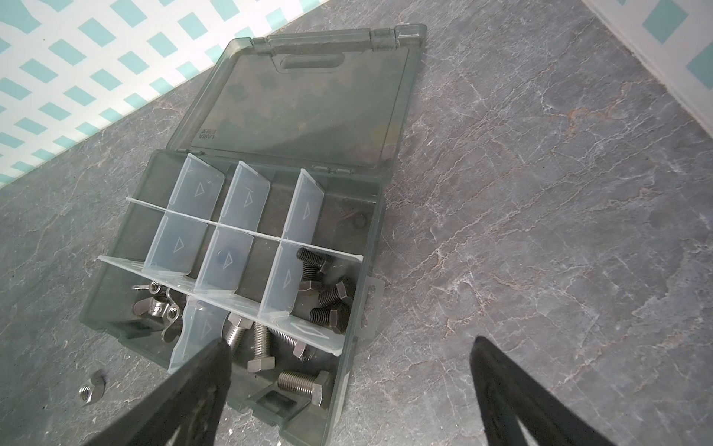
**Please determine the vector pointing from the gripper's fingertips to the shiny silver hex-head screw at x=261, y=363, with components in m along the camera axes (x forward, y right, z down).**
(0.129, -0.079, 0.075)

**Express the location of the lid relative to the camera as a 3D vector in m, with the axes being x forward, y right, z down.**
(0.329, -0.062, -0.140)

